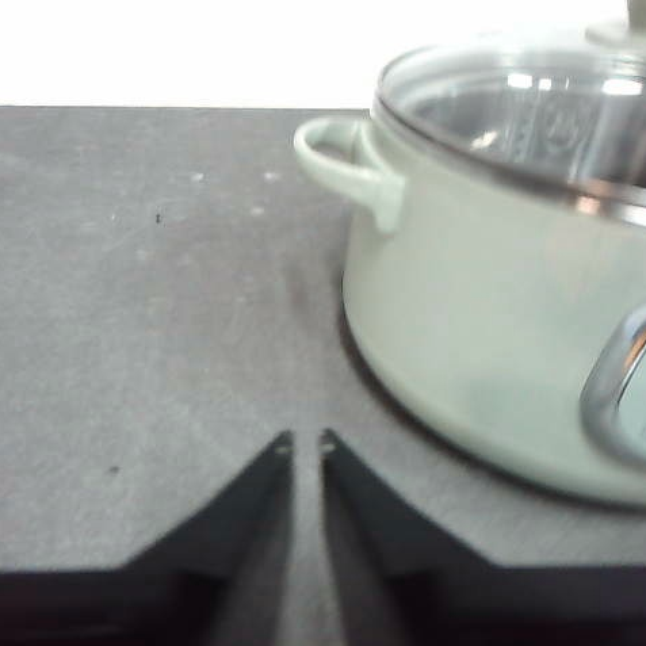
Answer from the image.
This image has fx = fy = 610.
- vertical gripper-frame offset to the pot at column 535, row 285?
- The pot at column 535, row 285 is 1.1 cm up.
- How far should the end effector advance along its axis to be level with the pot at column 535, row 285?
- Approximately 8.8 cm.
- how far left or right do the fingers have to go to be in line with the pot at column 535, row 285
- 7.8 cm right, roughly.
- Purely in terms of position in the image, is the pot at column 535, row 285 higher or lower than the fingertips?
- The pot at column 535, row 285 is higher in the image.
